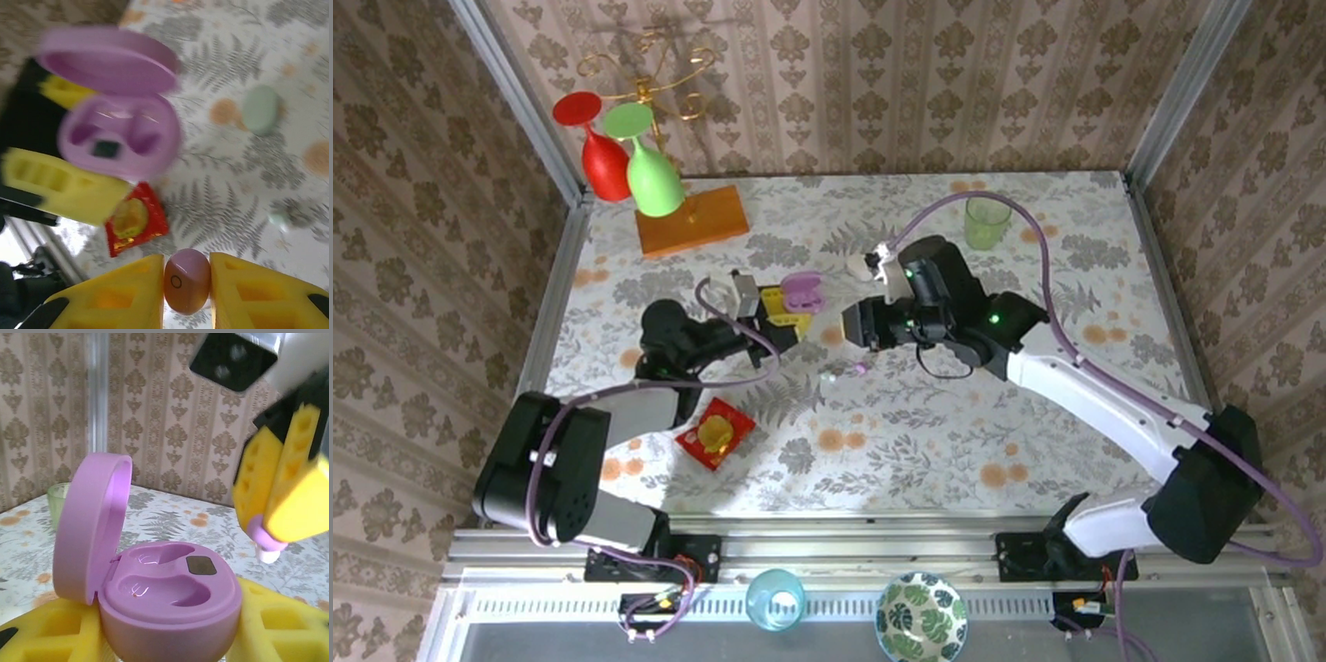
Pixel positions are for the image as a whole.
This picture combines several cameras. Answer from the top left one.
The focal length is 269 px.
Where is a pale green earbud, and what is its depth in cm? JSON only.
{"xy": [279, 219], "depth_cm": 28.3}
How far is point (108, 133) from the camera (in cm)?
11.7
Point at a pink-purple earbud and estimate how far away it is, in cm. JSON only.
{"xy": [186, 282], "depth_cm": 8.3}
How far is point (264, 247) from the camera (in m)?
0.296
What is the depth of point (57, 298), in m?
0.063
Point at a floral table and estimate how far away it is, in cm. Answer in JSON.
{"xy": [236, 185], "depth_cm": 33.4}
